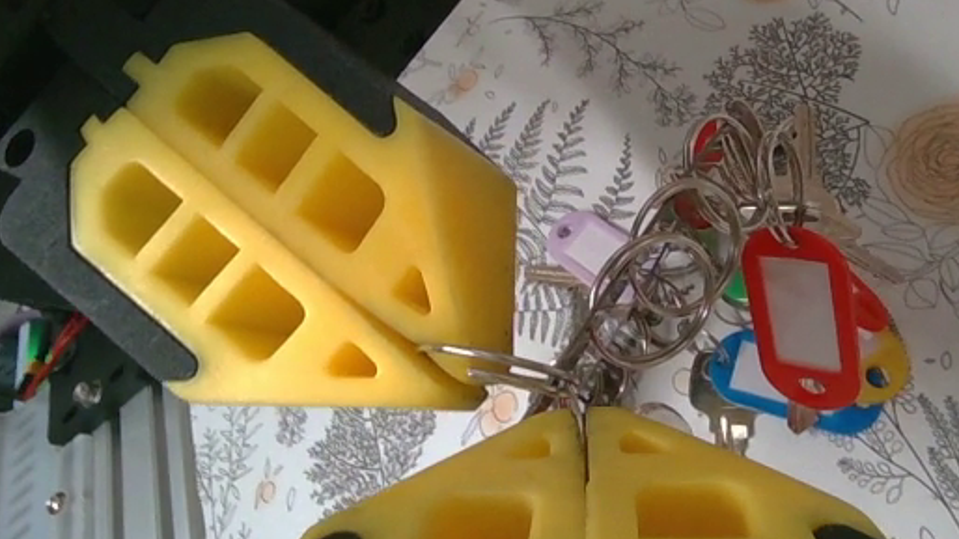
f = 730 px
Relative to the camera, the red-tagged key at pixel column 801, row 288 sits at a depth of 150 mm.
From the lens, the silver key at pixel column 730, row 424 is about 211 mm away.
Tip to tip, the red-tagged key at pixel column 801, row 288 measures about 38 mm.
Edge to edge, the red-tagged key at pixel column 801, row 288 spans 21 mm.
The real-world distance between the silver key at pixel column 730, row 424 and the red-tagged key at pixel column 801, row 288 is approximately 78 mm.
